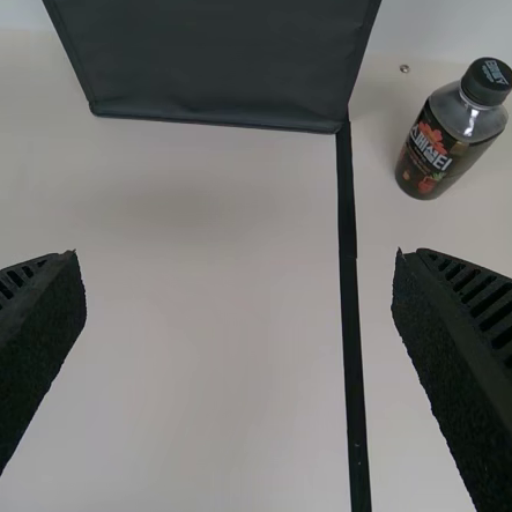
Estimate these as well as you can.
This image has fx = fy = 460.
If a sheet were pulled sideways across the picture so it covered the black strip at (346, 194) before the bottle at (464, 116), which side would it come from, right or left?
left
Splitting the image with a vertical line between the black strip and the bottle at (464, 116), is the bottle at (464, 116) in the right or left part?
right
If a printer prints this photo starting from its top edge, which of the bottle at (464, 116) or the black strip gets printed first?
the bottle
